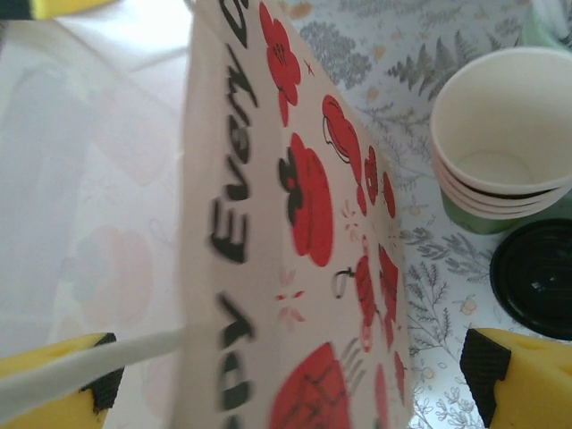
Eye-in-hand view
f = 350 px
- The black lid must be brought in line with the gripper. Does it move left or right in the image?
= left
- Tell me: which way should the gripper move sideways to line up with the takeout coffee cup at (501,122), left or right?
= right
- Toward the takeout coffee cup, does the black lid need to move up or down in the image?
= up
